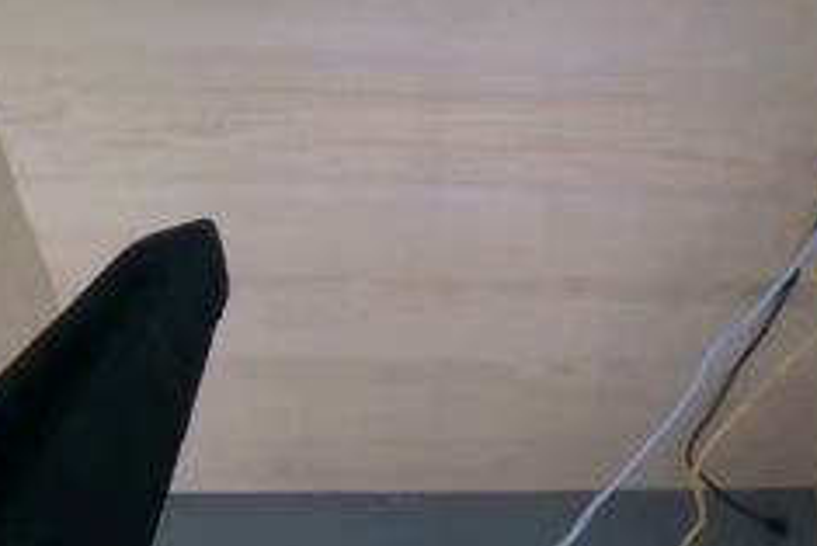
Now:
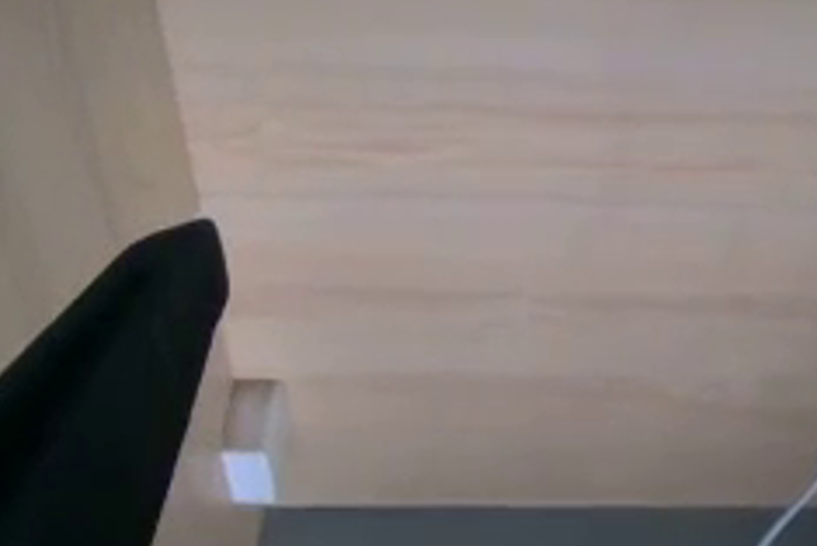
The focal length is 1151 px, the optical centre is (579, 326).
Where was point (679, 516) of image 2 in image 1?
[541, 500]
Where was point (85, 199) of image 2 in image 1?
out of view
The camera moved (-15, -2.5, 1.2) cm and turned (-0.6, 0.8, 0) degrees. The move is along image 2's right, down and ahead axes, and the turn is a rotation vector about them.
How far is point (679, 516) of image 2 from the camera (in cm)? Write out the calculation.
Match in image 1: (541, 500)
Lens distortion: small
Without the rotation = (541, 500) rotated by (0.6, -0.8, 0) degrees = (525, 488)
Shift in x = 525 − 679 = -154 px
Pixels from centre = 525 − 579 = -54 px
Depth = (focal length × move right − pixels from centre × move ahead) ÷ shift = (1151 × (-15) − (-54) × 1.2) ÷ (-154) = (-17265 − (-64.8)) ÷ (-154) = -17200.2 ÷ (-154) = 111.7 cm
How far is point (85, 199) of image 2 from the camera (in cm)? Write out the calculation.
Match in image 1: out of view, so can't triangulate
Estimated depth ≈ 56.1 cm
